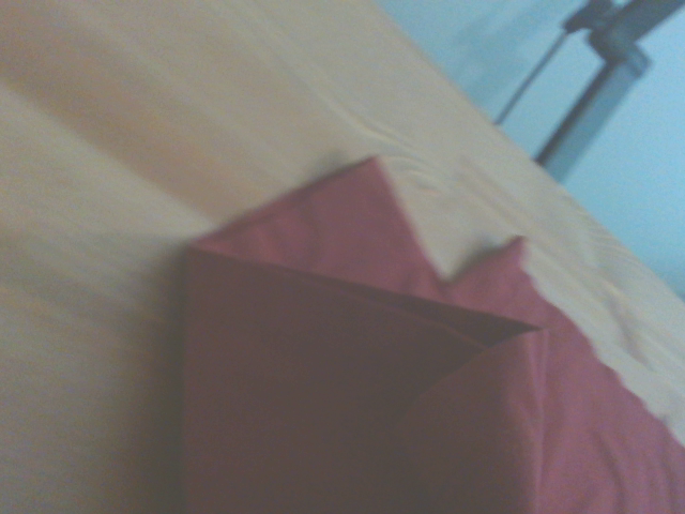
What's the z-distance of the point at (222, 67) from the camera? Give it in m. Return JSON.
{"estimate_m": 0.285}
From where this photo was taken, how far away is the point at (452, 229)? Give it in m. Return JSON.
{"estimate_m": 0.372}
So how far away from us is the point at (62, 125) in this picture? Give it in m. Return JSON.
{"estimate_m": 0.224}
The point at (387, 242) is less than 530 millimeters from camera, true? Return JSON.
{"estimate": true}
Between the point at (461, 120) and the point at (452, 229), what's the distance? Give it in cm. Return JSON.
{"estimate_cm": 8.9}
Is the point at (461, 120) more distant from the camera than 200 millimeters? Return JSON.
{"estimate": true}
